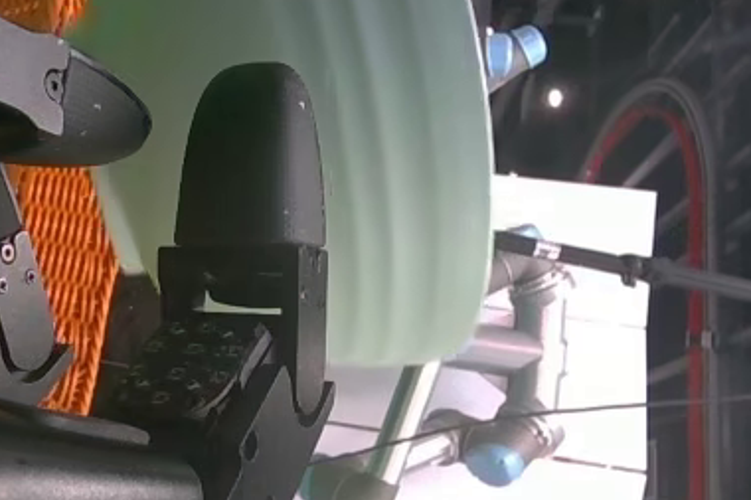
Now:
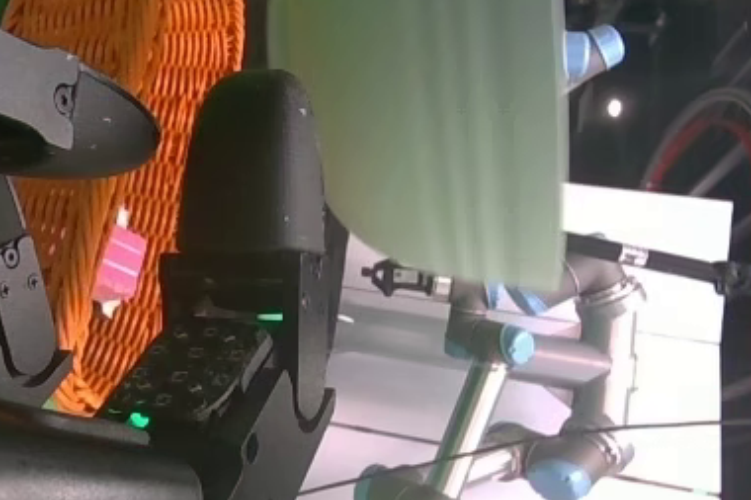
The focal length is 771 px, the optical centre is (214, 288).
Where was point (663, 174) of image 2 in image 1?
[601, 163]
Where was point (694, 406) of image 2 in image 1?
[621, 388]
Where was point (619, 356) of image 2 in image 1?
[550, 342]
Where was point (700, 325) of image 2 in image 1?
[626, 310]
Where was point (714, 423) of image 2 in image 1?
[640, 405]
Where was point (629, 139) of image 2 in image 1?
[568, 129]
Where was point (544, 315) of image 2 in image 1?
[480, 304]
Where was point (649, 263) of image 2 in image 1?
[561, 257]
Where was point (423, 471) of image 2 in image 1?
[364, 458]
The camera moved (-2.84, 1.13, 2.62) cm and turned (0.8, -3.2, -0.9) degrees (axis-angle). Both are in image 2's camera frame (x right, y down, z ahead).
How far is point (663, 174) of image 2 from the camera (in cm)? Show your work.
In image 1: (601, 163)
Lens distortion: small
With the camera's turn undone = (601, 163) rotated by (-0.8, 3.2, 0.9) degrees = (658, 177)
Disparity in x = 658 - 663 = -5 px, too small to triangulate
Depth by eye ~ 511.3 cm
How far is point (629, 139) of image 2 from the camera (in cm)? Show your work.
In image 1: (568, 129)
Lens distortion: small
With the camera's turn undone = (568, 129) rotated by (-0.8, 3.2, 0.9) degrees = (623, 142)
Disparity in x = 623 - 629 = -6 px, too small to triangulate
Depth by eye ~ 535.9 cm
